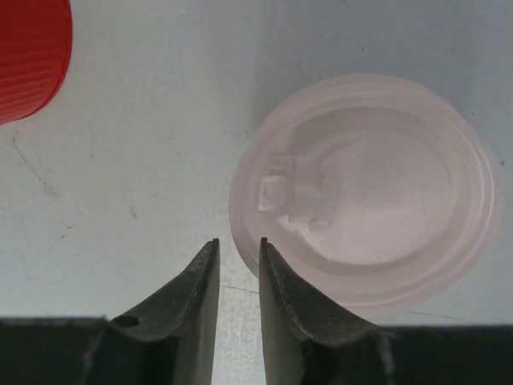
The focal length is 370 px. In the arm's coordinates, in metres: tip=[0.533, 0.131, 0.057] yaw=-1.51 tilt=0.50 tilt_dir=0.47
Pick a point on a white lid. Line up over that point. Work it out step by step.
White lid: at (366, 190)
Spot straight below the gripper: (238, 247)
Error right in the picture ≈ 0.047 m
Error up in the picture ≈ 0.026 m
Picture right, in the arm's axes = (cos(yaw), sin(yaw)) = (cos(-1.51), sin(-1.51)) = (0.061, -0.998)
Picture up, in the arm's axes = (-sin(yaw), cos(yaw)) = (0.998, 0.061)
Move = error right × picture right + error up × picture up = 0.047 × (0.061, -0.998) + 0.026 × (0.998, 0.061) = (0.029, -0.045) m
Goal = tip + move = (0.533, 0.131) + (0.029, -0.045) = (0.562, 0.086) m
Length of the move = √(0.029² + (-0.045)²) = 0.054 m
Already lined up (within 0.02 m)? 0.054 ≥ 0.02, so no
